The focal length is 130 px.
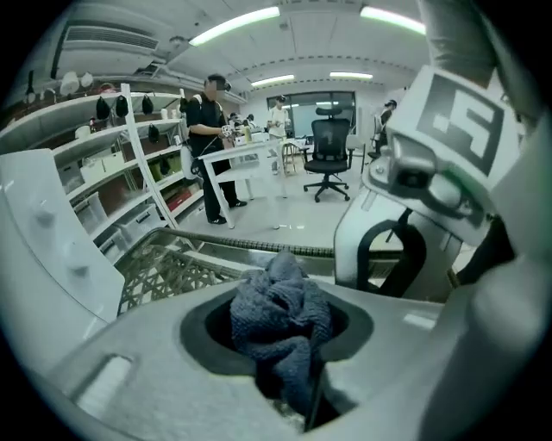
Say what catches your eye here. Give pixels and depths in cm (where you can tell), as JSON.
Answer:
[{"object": "cloth", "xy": [281, 313]}, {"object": "person", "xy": [206, 129], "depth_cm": 95.2}]

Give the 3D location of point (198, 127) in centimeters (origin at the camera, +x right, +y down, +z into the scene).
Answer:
(-69.4, -80.6, 92.0)

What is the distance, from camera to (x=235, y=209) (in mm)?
1774

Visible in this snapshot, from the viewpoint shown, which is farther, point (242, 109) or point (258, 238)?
point (242, 109)

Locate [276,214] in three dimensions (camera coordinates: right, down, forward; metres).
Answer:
(-0.002, -0.030, 1.250)

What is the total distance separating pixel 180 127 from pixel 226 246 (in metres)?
2.53

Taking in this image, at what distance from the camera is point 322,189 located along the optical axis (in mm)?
1675

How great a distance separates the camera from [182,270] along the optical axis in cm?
18.4

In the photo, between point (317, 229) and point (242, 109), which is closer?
point (317, 229)

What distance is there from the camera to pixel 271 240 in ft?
3.91

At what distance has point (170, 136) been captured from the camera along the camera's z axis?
1755 mm

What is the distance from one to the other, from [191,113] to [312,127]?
4.914 feet

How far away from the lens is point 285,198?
6.017 ft

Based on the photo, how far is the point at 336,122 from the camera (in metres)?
1.42

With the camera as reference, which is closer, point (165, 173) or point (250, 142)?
point (250, 142)

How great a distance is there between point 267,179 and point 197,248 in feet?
2.88

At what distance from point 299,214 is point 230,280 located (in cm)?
135.7

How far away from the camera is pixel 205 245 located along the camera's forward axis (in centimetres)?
22.2
